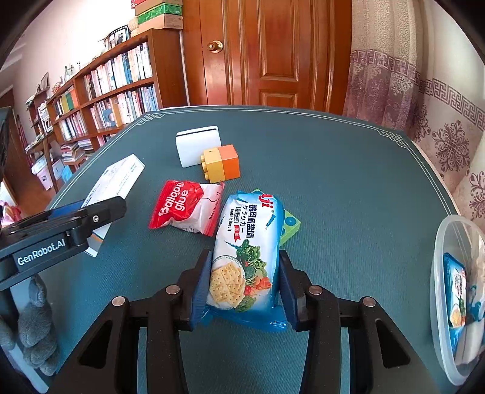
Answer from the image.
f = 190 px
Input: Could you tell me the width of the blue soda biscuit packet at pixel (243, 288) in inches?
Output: The physical width of the blue soda biscuit packet at pixel (243, 288) comes out to 1.5 inches.
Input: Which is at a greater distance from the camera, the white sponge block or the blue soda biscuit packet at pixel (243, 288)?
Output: Of the pair the white sponge block and the blue soda biscuit packet at pixel (243, 288), the one farther out is the white sponge block.
